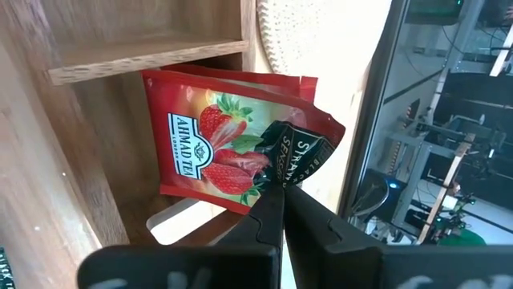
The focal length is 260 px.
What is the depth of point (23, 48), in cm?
6.4
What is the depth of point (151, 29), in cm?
11.9
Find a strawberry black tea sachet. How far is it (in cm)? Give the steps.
Position in the image: (244, 135)
Opposite edges: (154, 134), (333, 151)
Size in pixels = sqrt((333 - 154)**2 + (151 - 134)**2) = 180 px
Real size ~ 7.5 cm
Depth = focal length * real size / size in pixels = 260 * 7.5 / 180 = 10.8 cm
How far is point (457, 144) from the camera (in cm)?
288.0
